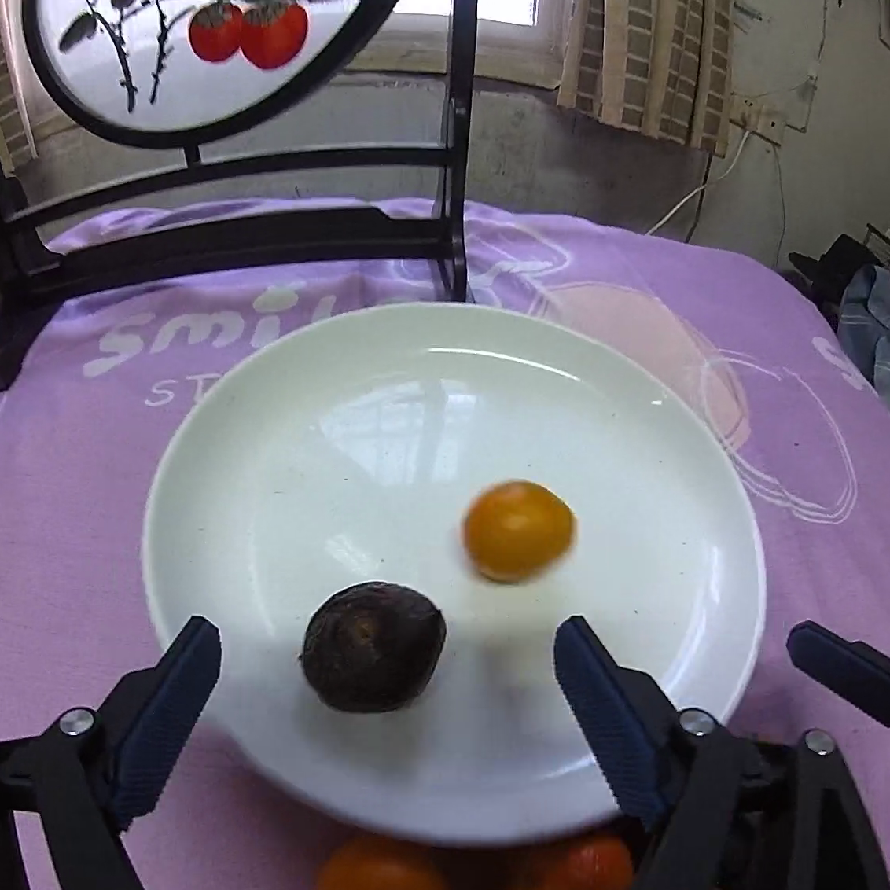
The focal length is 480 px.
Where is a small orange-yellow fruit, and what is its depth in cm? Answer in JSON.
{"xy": [518, 531], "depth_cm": 16.5}
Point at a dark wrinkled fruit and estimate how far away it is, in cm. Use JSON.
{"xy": [373, 648], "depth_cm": 14.4}
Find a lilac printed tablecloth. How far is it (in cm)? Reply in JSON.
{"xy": [0, 530], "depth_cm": 19.5}
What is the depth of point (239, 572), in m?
0.185
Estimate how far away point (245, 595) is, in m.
0.179
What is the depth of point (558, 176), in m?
0.770
